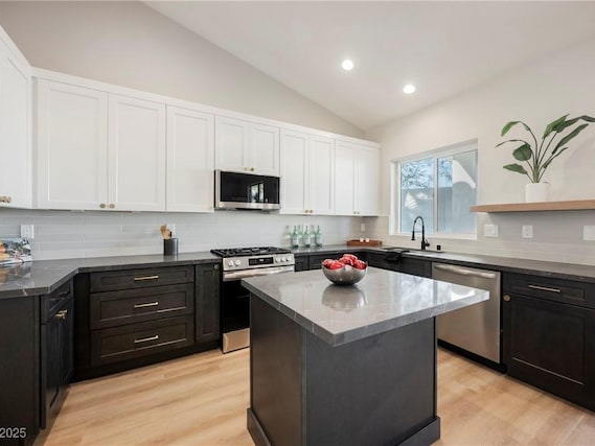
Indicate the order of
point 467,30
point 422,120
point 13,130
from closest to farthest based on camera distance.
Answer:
point 13,130
point 467,30
point 422,120

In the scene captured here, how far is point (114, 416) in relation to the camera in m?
1.86

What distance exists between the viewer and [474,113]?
3064 mm

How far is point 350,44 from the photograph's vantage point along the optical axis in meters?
2.86

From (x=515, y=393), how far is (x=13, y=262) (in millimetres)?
3891

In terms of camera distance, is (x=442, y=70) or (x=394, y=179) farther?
(x=394, y=179)

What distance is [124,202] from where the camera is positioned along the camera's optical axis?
2598mm

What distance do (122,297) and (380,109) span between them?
3.60 meters

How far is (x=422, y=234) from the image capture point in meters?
3.49

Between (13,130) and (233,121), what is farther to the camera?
(233,121)

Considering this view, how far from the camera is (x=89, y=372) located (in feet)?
7.47

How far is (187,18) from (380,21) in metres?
1.99

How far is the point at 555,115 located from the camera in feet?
8.04

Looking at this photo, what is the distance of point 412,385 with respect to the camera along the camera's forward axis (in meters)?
1.52

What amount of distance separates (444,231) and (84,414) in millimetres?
3737

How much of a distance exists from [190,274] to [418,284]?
1.92m

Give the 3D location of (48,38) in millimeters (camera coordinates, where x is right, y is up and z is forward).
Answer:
(-2210, 1644, 2602)

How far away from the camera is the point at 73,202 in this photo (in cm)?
242

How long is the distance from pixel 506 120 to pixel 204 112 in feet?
9.84

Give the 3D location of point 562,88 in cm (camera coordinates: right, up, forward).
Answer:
(225, 115, 242)

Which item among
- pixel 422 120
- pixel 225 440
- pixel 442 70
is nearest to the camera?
pixel 225 440

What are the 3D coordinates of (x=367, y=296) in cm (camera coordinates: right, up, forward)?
(33, -35, 136)

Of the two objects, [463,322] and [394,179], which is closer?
[463,322]
